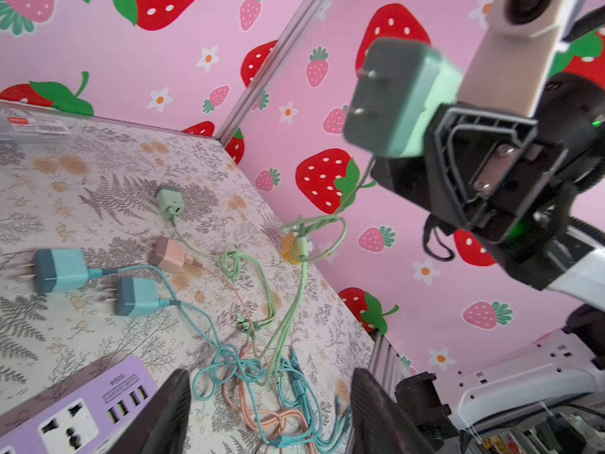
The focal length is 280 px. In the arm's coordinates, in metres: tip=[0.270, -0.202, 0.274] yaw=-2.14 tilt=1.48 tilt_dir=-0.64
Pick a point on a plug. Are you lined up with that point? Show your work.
Plug: pixel (395, 101)
Where the gripper would land, going straight down: below the picture
Offset right in the picture ≈ 0.000 m
Offset up in the picture ≈ 0.068 m
Picture right, in the arm's axes = (cos(yaw), sin(yaw)) = (cos(-2.14), sin(-2.14)) = (-0.539, -0.842)
Picture up, in the arm's axes = (-sin(yaw), cos(yaw)) = (0.842, -0.539)
Move = offset right × picture right + offset up × picture up = 0.000 × (-0.539, -0.842) + 0.068 × (0.842, -0.539) = (0.057, -0.037) m
New position = tip + move = (0.270, -0.202) + (0.057, -0.037) = (0.327, -0.239) m
Distance to move = √(0.057² + (-0.037)²) = 0.068 m
Lined up (within 0.02 m)? 0.068 ≥ 0.02, so no
